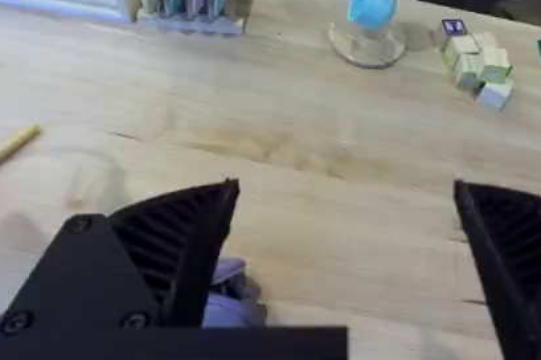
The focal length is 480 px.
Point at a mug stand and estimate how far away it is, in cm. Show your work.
Location: (372, 48)
Edge pixels: (331, 43), (405, 47)
Size in the image = √((405 - 331)² + (47 - 43)²) = 74 px
Actual size ≈ 9.6 cm
Distance = focal length · actual size / size in the image = 480 · 9.6 / 74 = 62.3 cm
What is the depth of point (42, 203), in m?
0.46
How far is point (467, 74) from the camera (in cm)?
59.2
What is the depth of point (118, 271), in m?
0.12
